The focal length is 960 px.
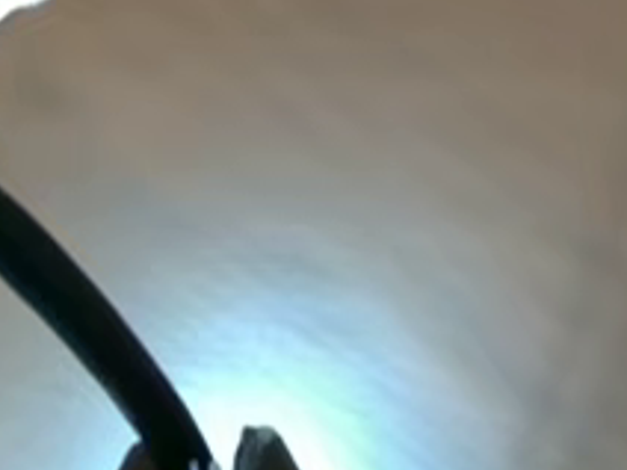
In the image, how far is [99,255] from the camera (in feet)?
0.723

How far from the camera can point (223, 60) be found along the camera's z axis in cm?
20.7

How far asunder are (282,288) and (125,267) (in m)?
0.039

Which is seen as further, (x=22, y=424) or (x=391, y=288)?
(x=22, y=424)

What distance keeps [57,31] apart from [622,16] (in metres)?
0.124

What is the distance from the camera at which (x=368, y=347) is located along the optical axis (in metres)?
0.199

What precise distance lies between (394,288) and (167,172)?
0.057 m

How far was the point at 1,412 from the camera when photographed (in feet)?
0.765

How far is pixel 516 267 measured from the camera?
18.8 cm

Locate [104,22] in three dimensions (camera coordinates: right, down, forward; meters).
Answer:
(-0.048, -0.049, 0.217)

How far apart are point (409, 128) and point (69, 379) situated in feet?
0.328

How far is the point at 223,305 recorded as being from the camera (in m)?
0.210

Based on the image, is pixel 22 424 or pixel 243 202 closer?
pixel 243 202

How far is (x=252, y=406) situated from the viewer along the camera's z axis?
0.209 metres

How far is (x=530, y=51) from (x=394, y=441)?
0.081 m

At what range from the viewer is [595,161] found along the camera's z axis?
0.182 m

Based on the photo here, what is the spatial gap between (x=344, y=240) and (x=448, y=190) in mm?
23

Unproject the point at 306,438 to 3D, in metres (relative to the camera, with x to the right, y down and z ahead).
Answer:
(-0.002, 0.043, 0.205)

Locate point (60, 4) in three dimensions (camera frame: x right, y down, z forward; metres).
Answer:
(-0.060, -0.055, 0.221)

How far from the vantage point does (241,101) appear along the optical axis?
8.10 inches
